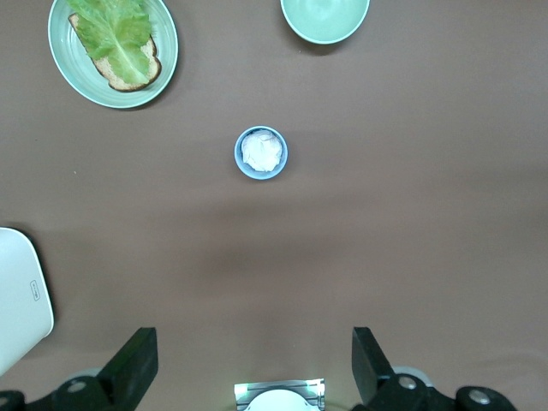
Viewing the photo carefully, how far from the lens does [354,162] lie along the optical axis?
604mm

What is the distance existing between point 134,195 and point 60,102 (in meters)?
0.195

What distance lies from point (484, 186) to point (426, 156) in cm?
13.1

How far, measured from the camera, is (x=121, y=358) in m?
0.121

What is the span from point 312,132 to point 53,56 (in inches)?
17.04

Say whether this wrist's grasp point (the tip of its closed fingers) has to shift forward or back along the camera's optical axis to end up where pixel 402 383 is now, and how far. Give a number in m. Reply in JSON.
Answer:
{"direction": "back", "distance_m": 0.061}

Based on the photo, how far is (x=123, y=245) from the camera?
0.627 m

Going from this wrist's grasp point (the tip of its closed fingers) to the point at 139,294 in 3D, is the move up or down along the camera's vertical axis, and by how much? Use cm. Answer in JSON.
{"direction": "down", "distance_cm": 10.6}

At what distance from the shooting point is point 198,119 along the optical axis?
1.887 ft

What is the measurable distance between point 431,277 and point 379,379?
627 millimetres

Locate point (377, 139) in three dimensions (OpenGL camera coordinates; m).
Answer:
(0.181, 0.126, -0.595)

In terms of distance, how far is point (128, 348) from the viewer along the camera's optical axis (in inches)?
5.05

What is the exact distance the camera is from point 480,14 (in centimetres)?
55.1

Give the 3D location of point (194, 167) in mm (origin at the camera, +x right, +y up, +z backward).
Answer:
(-147, 75, -595)

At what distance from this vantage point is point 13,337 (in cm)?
53.4

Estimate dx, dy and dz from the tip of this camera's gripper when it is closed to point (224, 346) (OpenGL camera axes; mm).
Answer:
(-98, -224, -526)

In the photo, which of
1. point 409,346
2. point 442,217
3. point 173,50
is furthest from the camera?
point 409,346

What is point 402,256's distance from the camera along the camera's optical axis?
65.4 centimetres

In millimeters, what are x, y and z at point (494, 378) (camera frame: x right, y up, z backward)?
(488, -378, -737)

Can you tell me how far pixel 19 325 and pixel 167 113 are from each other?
434 millimetres

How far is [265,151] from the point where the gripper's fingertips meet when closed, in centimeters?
40.4

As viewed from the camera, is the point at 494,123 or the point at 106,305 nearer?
the point at 494,123

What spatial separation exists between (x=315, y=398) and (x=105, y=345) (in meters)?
0.464

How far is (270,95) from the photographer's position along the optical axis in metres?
0.570

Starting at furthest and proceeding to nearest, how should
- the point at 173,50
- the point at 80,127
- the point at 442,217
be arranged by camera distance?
1. the point at 442,217
2. the point at 80,127
3. the point at 173,50

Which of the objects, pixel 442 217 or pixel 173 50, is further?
pixel 442 217

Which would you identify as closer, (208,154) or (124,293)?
(208,154)
